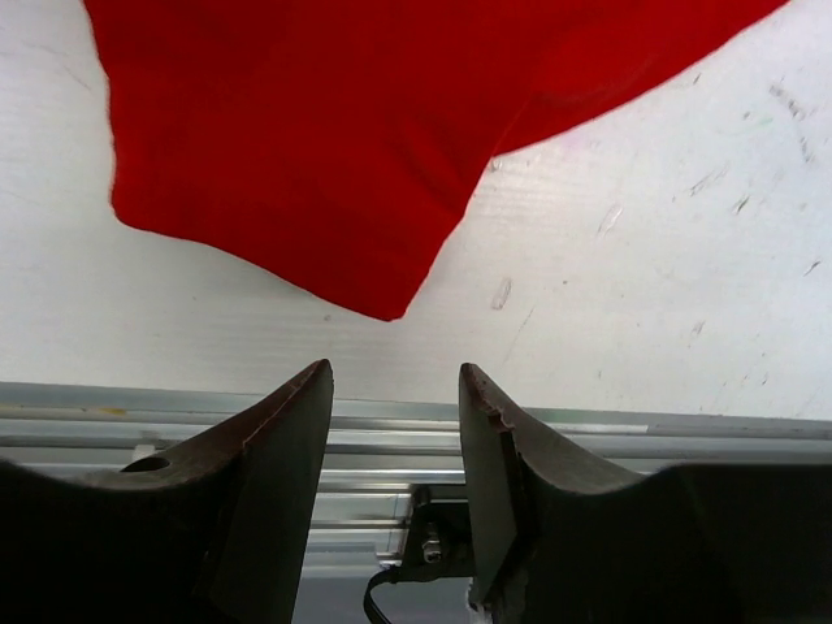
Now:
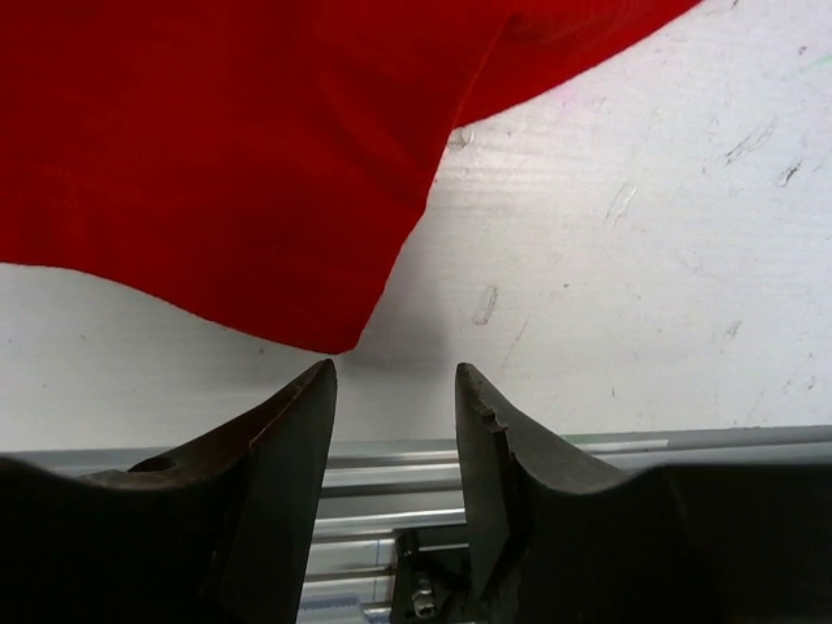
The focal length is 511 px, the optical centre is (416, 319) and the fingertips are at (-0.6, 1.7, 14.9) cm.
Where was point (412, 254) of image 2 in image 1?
[449, 249]
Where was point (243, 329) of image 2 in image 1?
[318, 299]
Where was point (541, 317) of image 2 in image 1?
[544, 307]
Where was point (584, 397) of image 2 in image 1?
[576, 376]
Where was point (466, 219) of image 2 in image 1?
[491, 225]
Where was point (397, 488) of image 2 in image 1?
[410, 448]
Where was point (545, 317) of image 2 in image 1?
[547, 307]
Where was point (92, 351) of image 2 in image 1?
[199, 310]
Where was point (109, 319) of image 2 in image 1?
[219, 284]
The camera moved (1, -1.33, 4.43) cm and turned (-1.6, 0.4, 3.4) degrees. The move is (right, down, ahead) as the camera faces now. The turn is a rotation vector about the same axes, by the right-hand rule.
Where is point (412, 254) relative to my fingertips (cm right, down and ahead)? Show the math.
Match in image 1: (449, 249)
Lens distortion: small
With the camera's turn undone = (449, 249) rotated by (1.6, -0.4, -3.4) degrees = (441, 233)
Parallax in x = 441 − 412 = 29 px
Pixels from centre = 441 − 416 = 25 px
Depth = (focal length × move right − pixels from centre × move ahead) / parallax = (511 × 1 − 25 × 4.43) / 29 = (511 − 110.75) / 29 = 400.25 / 29 = 13.8 cm
Right of the camera = (x − centre x) × depth / focal length = (412 − 416) × 13.8 / 511 = -0.1 cm
Down from the camera = (y − centre y) × depth / focal length = (254 − 319) × 13.8 / 511 = -1.8 cm
From the fingertips = (right, down, depth) − fingertips = (-0.1, -1.8, 13.8) − (-0.6, 1.7, 14.9) = (0.5, -3.5, -1.1) cm
Would the fingertips close on that exact spot? no
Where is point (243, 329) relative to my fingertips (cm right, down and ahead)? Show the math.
Match in image 1: (318, 299)
Lens distortion: small
With the camera's turn undone = (318, 299) rotated by (1.6, -0.4, -3.4) degrees = (313, 291)
Parallax in x = 313 − 243 = 70 px
Pixels from centre = 313 − 416 = -103 px
Depth = (focal length × move right − pixels from centre × move ahead) / parallax = (511 × 1 − (-103) × 4.43) / 70 = (511 − (-456.29)) / 70 = 967.29 / 70 = 13.8 cm
Right of the camera = (x − centre x) × depth / focal length = (243 − 416) × 13.8 / 511 = -4.7 cm
Down from the camera = (y − centre y) × depth / focal length = (329 − 319) × 13.8 / 511 = 0.3 cm
From the fingertips = (right, down, depth) − fingertips = (-4.7, 0.3, 13.8) − (-0.6, 1.7, 14.9) = (-4.1, -1.4, -1.1) cm
Would the fingertips close on that exact spot? maybe
